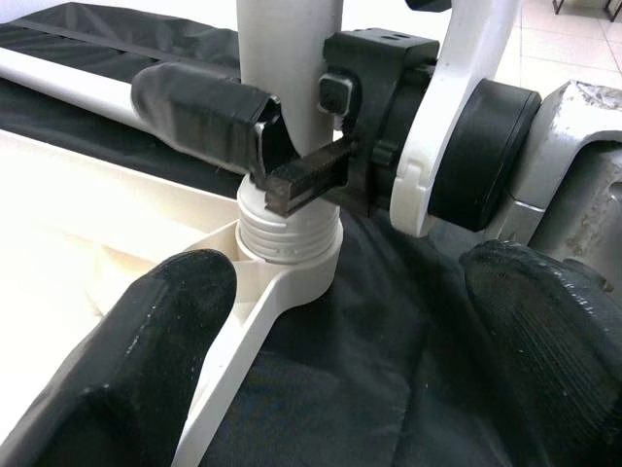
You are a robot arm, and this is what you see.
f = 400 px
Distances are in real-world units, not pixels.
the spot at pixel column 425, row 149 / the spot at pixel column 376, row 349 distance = 13.2cm
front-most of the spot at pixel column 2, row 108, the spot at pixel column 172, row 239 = the spot at pixel column 172, row 239
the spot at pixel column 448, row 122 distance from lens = 10.2cm
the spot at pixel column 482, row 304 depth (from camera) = 9.2cm
